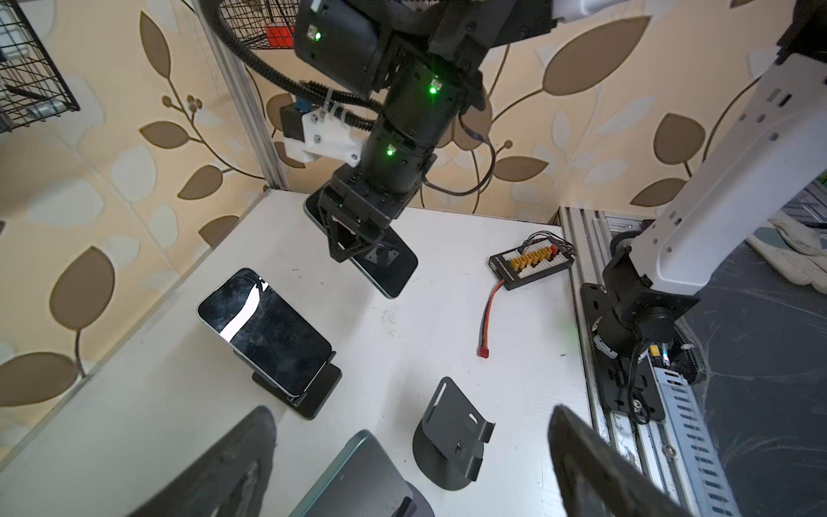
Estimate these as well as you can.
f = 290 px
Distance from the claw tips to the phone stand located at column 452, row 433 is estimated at 23.3 centimetres.
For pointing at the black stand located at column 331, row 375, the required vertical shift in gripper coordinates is down.
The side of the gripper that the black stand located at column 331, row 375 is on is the left.
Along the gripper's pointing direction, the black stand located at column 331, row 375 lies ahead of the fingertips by 22.8 centimetres.
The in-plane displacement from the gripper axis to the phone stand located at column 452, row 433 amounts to 4.0 centimetres right and 19.4 centimetres down.
